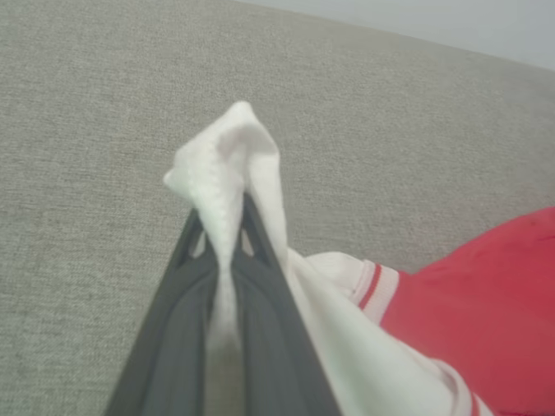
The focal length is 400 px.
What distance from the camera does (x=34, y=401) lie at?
136mm

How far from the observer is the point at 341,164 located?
249 mm

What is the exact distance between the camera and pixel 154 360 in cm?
6.0

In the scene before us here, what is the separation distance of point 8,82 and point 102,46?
0.073m

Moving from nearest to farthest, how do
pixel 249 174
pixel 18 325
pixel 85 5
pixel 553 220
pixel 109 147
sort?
pixel 249 174, pixel 18 325, pixel 109 147, pixel 553 220, pixel 85 5

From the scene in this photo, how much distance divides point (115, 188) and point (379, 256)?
0.138 metres

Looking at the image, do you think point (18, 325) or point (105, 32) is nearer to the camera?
point (18, 325)

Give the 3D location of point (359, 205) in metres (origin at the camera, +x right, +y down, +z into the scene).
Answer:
(0.046, -0.002, 0.232)

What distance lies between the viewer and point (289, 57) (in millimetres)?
324

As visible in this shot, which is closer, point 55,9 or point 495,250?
point 495,250

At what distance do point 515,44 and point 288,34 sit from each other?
0.526 metres

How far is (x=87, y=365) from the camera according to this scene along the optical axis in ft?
0.483

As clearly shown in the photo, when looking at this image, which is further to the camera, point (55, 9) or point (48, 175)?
point (55, 9)

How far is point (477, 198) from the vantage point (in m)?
0.267

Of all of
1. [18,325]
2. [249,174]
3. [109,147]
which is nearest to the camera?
[249,174]

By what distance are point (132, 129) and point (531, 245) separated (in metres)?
0.238

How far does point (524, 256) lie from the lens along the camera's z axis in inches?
9.32

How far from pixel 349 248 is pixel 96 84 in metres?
0.180

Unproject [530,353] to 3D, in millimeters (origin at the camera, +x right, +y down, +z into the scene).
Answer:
(109, 63, 186)

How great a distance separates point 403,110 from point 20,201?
0.266m

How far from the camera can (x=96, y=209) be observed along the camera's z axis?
18.2cm

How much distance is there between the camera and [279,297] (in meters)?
0.072

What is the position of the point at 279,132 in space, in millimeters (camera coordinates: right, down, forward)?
(1, -48, 252)
